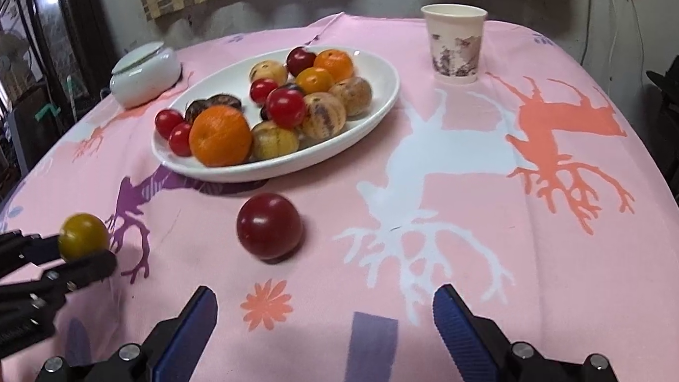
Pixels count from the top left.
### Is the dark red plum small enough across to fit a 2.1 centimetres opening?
no

